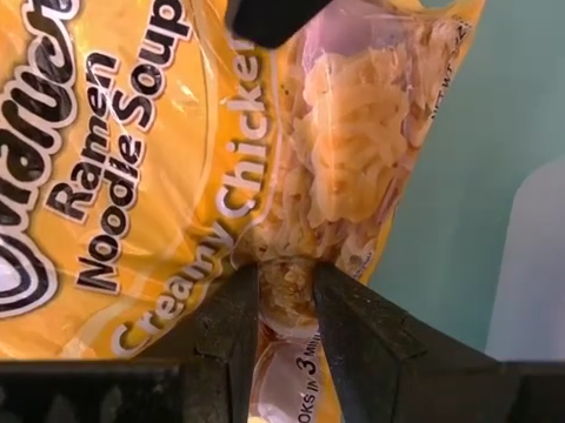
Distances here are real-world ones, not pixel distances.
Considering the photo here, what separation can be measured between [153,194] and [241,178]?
21 mm

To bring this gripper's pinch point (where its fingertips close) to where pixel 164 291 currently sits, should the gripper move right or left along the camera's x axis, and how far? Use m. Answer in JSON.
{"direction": "left", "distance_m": 0.030}

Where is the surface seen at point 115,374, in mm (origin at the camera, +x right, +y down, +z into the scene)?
(-16, 15, 34)

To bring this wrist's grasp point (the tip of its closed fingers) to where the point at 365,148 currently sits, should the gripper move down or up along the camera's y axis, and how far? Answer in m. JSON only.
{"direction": "up", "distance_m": 0.035}

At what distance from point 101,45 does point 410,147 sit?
7.7cm

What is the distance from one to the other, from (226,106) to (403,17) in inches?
1.85

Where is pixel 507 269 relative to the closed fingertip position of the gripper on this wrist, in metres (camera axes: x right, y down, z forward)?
(0.062, -0.004, 0.002)

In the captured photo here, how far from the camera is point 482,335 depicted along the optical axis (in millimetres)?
110

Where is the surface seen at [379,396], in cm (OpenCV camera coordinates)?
(1.7, 3.2, 6.7)

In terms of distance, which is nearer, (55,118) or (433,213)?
(55,118)

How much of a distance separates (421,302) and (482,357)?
0.164 ft

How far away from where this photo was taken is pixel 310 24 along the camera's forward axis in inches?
3.49

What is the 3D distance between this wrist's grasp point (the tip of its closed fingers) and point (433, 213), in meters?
0.045

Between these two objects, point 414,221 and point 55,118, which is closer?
point 55,118

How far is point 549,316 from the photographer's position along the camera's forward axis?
111 millimetres

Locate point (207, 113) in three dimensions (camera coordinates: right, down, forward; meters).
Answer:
(-0.017, -0.023, 0.087)

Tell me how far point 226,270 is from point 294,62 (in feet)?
0.174

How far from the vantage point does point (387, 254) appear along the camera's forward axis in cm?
10.8

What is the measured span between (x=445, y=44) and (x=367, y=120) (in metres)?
0.027

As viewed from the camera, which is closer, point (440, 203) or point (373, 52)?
point (373, 52)

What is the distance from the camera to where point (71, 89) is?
0.082 meters

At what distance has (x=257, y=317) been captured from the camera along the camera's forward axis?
9.5 centimetres

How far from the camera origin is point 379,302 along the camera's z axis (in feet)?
0.266

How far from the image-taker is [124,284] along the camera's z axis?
88 mm

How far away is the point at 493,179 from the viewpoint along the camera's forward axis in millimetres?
113
